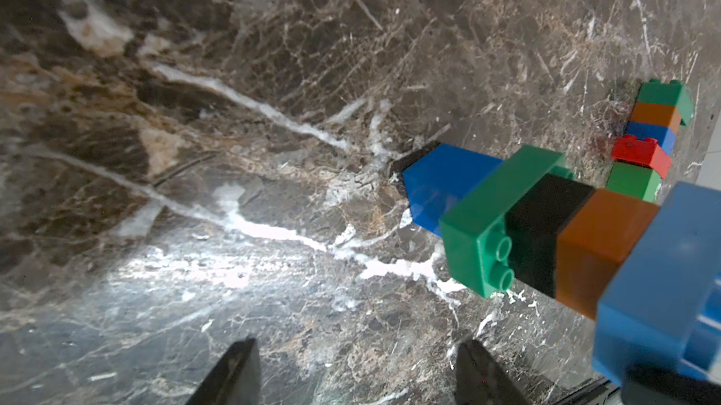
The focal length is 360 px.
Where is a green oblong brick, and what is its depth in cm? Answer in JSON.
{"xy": [477, 243], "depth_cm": 13.3}
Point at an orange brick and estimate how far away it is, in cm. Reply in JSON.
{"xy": [604, 230], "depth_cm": 12.0}
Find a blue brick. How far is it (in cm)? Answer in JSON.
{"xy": [685, 273], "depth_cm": 9.9}
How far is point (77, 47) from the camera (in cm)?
9.8
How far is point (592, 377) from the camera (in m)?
0.49
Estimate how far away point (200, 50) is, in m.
0.12
